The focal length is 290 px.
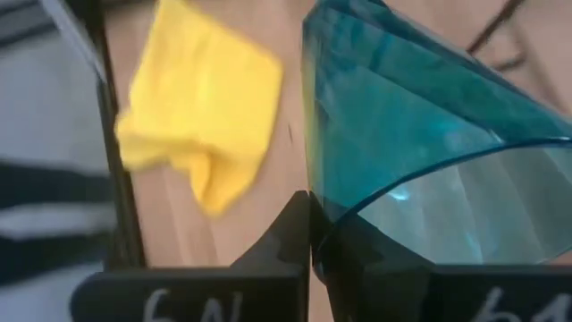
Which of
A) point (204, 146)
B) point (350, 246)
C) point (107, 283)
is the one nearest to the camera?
point (107, 283)

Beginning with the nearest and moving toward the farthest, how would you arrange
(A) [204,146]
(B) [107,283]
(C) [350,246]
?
1. (B) [107,283]
2. (C) [350,246]
3. (A) [204,146]

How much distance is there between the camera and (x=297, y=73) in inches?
16.03

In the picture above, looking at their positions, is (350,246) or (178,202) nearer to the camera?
(350,246)

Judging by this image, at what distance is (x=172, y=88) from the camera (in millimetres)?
391

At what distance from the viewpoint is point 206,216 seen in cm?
37.5

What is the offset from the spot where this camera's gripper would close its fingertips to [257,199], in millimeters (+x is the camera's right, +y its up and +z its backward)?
(-47, -31, -264)

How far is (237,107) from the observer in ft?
1.281

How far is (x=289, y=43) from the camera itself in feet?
1.375

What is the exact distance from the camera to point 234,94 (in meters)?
0.397

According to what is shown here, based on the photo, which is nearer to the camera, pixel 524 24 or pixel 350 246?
pixel 350 246

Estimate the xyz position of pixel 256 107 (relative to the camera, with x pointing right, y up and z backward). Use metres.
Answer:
(-0.039, 0.071, -0.390)

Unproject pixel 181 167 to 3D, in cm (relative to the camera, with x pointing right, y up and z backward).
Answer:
(-13.6, -1.0, -37.7)

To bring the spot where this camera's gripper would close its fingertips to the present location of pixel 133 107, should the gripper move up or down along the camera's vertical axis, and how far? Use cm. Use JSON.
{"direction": "up", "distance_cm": 8.6}

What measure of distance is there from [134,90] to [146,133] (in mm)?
63

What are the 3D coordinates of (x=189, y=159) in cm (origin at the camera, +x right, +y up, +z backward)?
(-12.5, 0.1, -37.2)

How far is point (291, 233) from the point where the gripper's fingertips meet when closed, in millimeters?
37

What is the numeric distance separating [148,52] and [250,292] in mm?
448

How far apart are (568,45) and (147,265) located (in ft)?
2.045

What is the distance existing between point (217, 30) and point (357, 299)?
1.459ft

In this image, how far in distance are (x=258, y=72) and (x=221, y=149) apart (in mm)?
125

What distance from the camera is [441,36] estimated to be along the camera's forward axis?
0.395 m

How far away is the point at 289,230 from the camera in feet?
0.247

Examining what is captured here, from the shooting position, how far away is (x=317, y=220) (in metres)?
0.094

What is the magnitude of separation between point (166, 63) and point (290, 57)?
17.7cm

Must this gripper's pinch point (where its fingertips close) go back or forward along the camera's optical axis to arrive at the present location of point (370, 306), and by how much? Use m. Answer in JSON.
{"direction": "back", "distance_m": 0.053}

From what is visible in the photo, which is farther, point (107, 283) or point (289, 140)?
point (289, 140)
